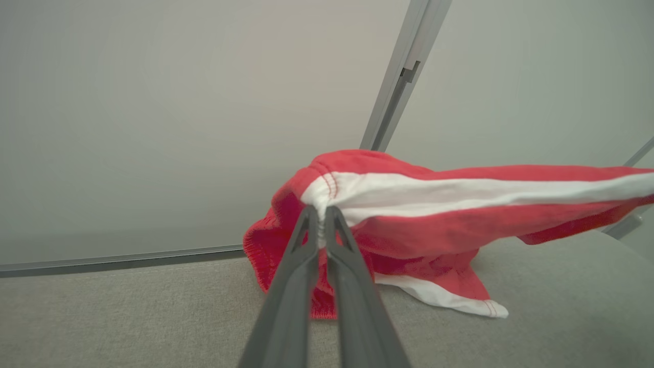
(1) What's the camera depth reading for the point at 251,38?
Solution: 0.310 m
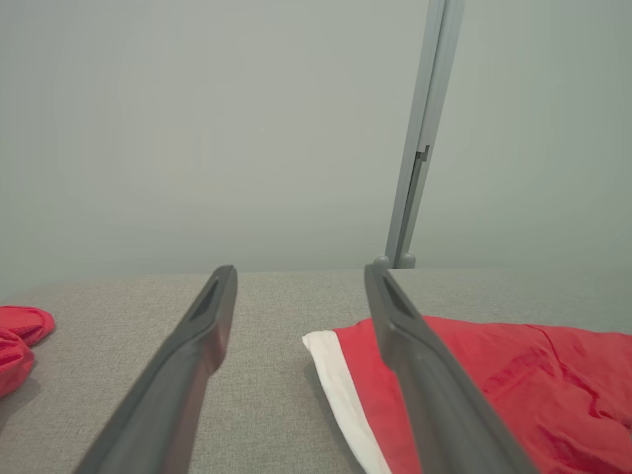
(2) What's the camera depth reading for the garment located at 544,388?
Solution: 0.216 m
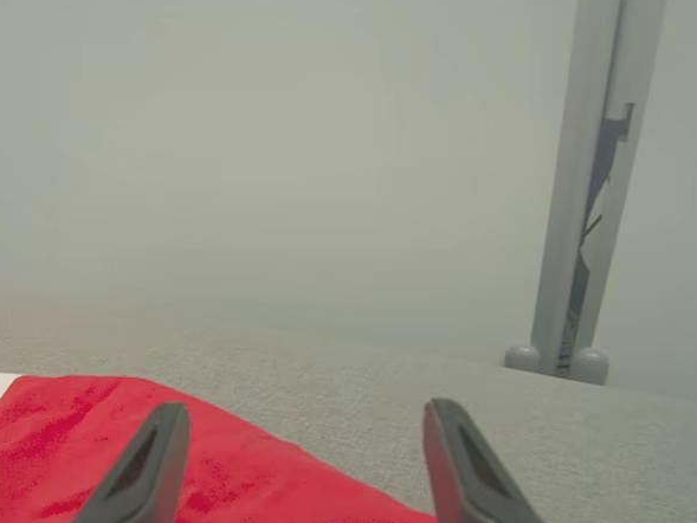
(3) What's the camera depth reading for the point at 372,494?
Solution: 0.210 m
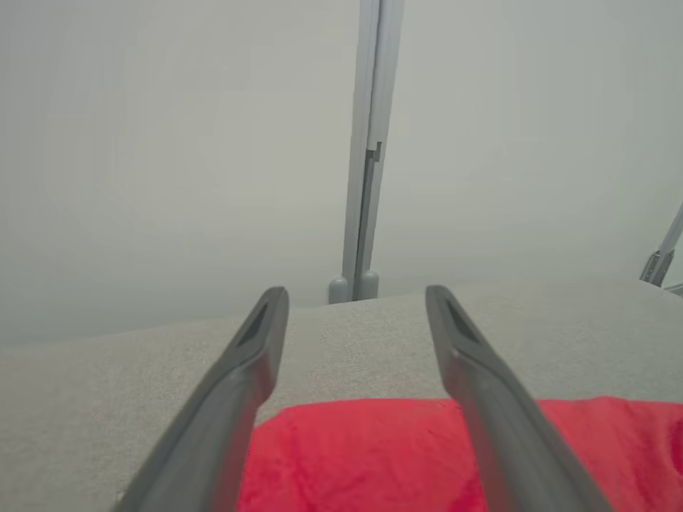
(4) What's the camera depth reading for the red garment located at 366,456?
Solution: 0.177 m
